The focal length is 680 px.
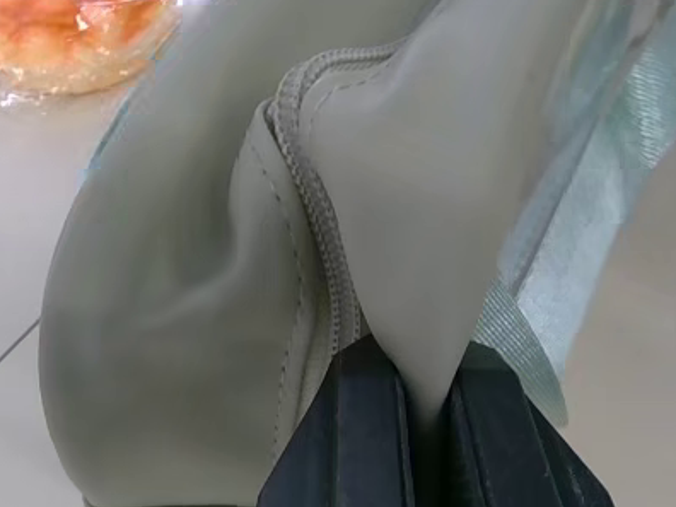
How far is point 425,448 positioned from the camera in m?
0.074

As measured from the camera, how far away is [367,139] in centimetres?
8.6

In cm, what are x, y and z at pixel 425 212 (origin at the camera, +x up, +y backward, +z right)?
(0.5, -7.9, 1.0)

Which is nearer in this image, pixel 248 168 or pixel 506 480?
pixel 506 480

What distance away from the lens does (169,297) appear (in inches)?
4.17

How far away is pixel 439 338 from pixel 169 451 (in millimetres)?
61

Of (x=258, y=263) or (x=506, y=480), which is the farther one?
(x=258, y=263)

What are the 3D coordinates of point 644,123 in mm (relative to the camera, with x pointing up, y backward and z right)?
(34, -180, 81)

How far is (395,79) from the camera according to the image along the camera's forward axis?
92 millimetres

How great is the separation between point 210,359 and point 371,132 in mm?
45

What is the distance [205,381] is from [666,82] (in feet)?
0.471

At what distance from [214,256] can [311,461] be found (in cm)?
4.8

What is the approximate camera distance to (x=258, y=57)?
0.369ft

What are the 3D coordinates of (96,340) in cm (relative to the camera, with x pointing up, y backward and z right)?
(-1.4, -10.6, -3.8)

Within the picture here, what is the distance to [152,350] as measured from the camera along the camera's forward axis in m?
0.107

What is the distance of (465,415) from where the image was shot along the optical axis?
69 mm

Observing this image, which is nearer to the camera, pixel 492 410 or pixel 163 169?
pixel 492 410

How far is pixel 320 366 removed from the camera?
0.326 feet

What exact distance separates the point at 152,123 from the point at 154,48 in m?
0.242

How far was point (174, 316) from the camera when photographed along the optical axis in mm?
106
